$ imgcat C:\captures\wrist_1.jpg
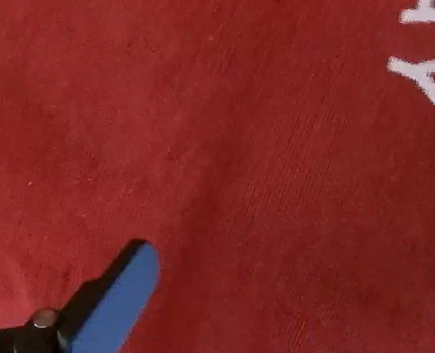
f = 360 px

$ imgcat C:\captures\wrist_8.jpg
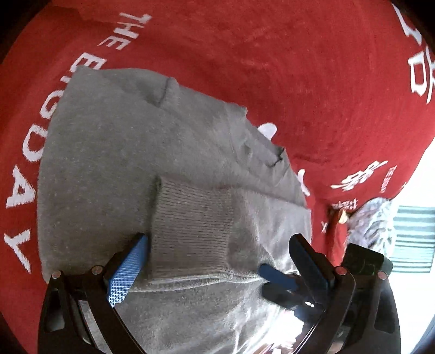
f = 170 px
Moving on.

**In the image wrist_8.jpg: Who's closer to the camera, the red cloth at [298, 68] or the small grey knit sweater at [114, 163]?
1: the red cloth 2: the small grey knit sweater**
2

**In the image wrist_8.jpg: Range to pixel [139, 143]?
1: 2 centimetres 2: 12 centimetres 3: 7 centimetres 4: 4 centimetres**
2

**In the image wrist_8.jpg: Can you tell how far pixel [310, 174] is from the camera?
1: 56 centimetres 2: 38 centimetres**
2

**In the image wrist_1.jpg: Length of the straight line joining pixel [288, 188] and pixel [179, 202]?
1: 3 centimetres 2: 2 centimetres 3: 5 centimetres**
3

